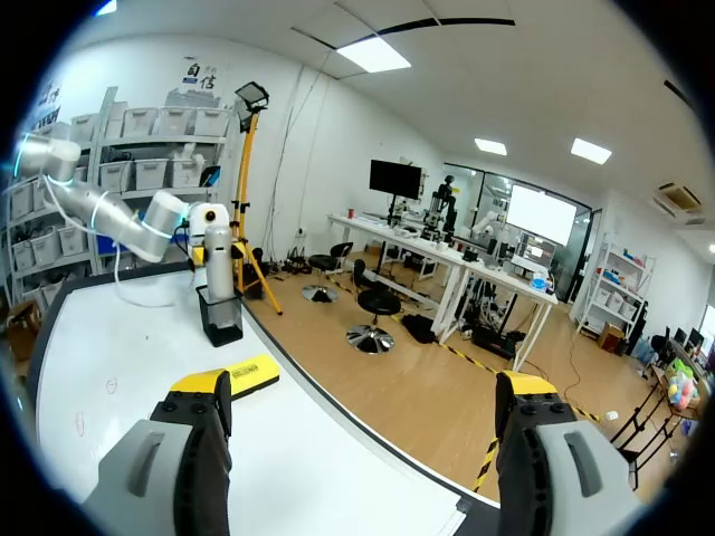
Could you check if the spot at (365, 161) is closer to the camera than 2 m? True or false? false
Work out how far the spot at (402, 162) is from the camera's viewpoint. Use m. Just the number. 4.15
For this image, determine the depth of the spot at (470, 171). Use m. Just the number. 4.71
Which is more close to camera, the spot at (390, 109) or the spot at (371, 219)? spot at (371, 219)
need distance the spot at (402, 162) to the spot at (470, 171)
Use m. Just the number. 1.84
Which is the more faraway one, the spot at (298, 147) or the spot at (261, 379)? spot at (298, 147)
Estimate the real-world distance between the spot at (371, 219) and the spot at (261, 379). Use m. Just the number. 2.48
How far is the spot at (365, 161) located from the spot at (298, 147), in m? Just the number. 1.27
